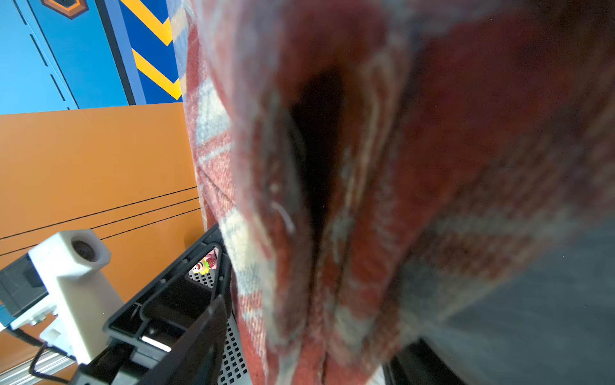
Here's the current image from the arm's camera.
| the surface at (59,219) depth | 0.41 m |
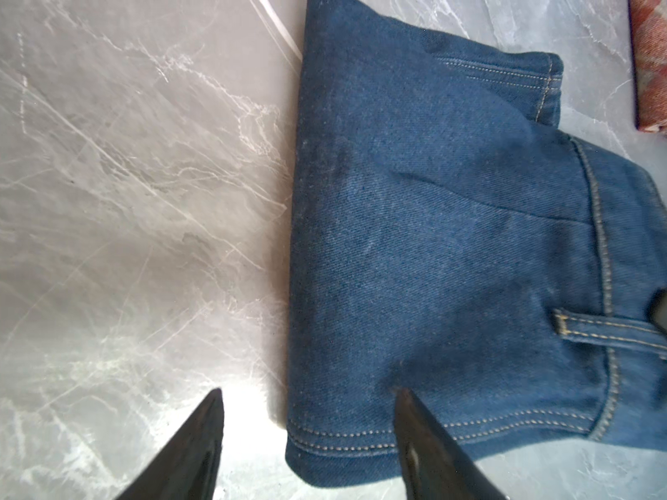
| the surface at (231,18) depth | 0.15 m |
